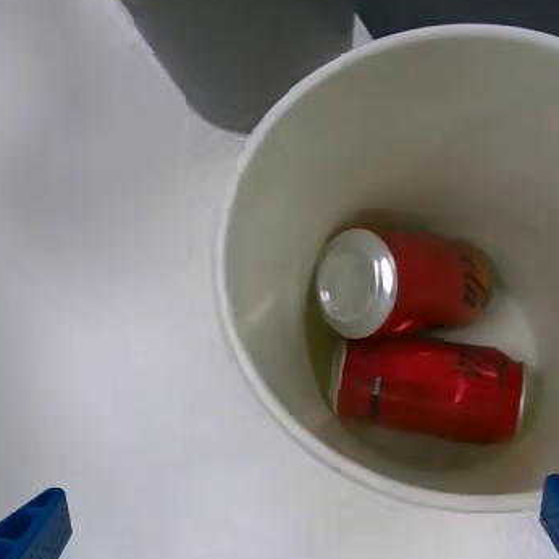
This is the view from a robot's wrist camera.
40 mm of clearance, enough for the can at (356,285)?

nope

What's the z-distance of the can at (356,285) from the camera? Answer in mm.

375

